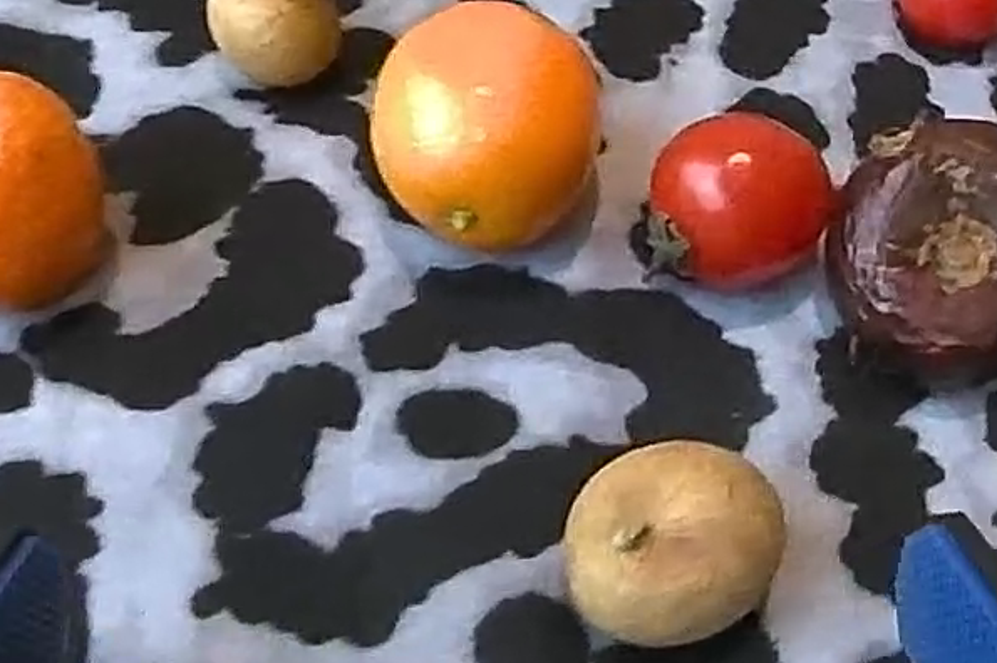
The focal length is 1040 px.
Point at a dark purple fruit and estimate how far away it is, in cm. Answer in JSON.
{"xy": [950, 243], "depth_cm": 14.5}
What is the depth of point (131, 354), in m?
0.16
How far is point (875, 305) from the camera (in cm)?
14.8
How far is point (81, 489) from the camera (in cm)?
14.1
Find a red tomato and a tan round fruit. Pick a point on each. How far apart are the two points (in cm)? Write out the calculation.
Red tomato: at (736, 191), depth ≈ 15.3 cm
Tan round fruit: at (679, 531), depth ≈ 11.9 cm
Offset in the image plane ≈ 4.5 cm
Depth offset = 15.3 − 11.9 = 3.4 cm
Total distance = √(offset in the image plane² + depth offset²) = √(4.5² + 3.4²) = 5.6 cm
